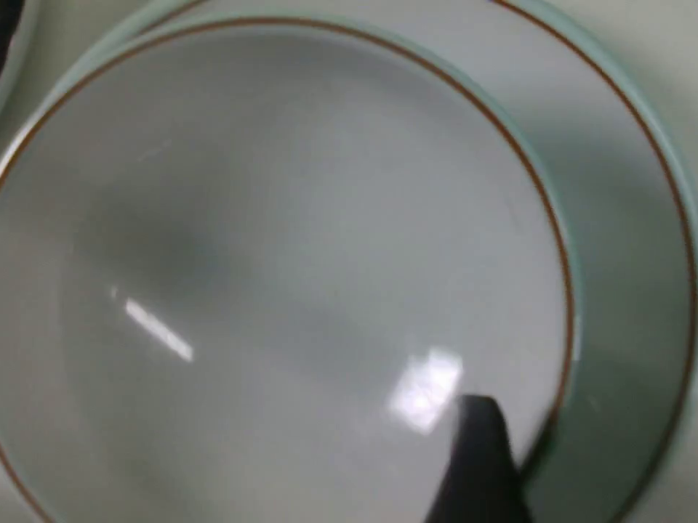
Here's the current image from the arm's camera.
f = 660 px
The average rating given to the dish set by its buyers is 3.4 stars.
[request] Can you tell how far pixel [59, 319] is from the camera (mm)?
[reply] 183 mm
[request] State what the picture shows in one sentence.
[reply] It shows a close-up of pale, glossy round dishes with brown-lined rims overlapping on a light surface, with a dark gripper finger at the bottom.
[request] what depth is pixel [337, 493] at
[mm]
[reply] 174 mm
[request] Camera-to-pixel [475, 267] range (mm)?
[reply] 169 mm
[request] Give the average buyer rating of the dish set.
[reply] 3.4 stars
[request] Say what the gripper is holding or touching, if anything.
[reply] Possibly the rim of the upper dish
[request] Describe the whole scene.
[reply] A glossy, pale round dish with a brown line near its pale green rim fills most of the view, with a similar dish partly visible beneath it. A dark gripper finger reaches in from the bottom edge, and bright reflections shine on the upper dish. They rest on a pale surface, and part of another object with a dark area shows at the top left corner.
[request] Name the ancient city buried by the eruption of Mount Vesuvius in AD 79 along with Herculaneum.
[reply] The city was Pompeii.
[request] Give me the range from the camera to the plate at [638, 218]. [mm]
[reply] 159 mm
